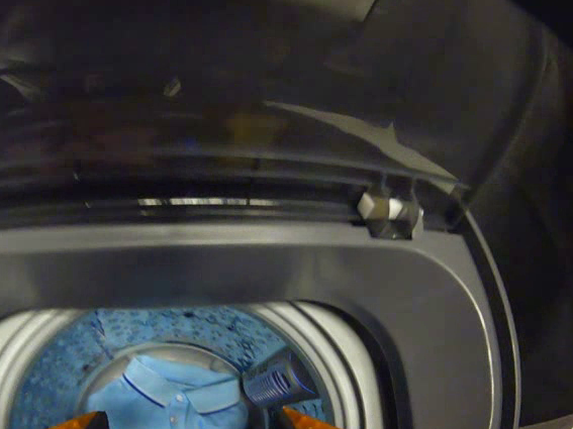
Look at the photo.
[INFO] nearest to cam (the spot at column 363, row 414|the spot at column 178, row 145): the spot at column 178, row 145
[INFO] the spot at column 164, row 136 observed depth: 124 millimetres
[INFO] the spot at column 22, row 124 distance from lens: 95 millimetres
